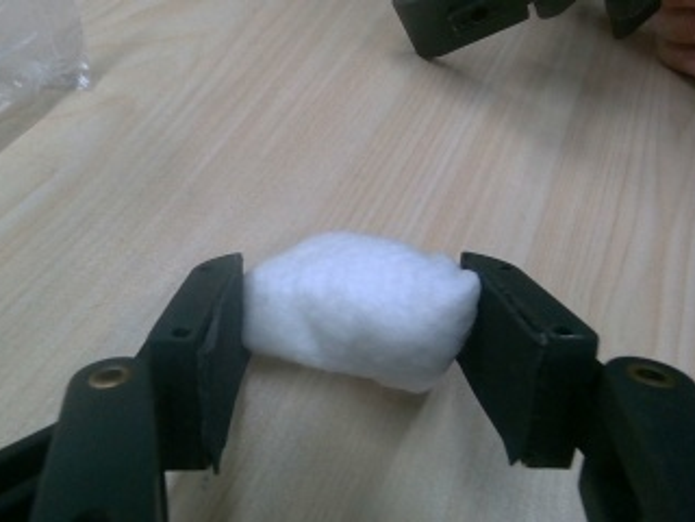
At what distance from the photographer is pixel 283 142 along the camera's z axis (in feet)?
0.468

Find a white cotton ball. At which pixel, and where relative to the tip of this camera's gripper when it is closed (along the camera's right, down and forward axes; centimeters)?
(357, 307), offset (0.2, 0.1, -3.2)

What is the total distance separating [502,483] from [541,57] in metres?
0.163

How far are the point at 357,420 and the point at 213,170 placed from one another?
0.078 meters

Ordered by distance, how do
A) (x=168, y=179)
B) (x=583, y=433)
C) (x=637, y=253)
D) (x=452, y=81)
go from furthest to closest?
(x=452, y=81), (x=637, y=253), (x=168, y=179), (x=583, y=433)

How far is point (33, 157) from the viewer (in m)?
0.120

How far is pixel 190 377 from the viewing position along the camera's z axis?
6.5 cm

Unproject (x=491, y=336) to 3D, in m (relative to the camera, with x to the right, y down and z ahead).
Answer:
(0.024, 0.013, 0.083)

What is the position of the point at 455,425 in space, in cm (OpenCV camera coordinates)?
(2.4, 3.8, 11.0)

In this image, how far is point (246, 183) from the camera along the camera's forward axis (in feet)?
0.433

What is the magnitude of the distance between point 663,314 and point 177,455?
136 millimetres

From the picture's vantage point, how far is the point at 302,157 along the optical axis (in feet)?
0.464

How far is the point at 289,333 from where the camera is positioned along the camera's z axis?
0.281 feet

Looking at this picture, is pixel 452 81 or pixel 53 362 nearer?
pixel 53 362

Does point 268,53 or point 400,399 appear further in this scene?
point 268,53

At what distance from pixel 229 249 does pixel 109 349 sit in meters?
0.037

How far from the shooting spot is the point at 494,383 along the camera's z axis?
0.083 metres

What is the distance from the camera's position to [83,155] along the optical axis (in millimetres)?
124
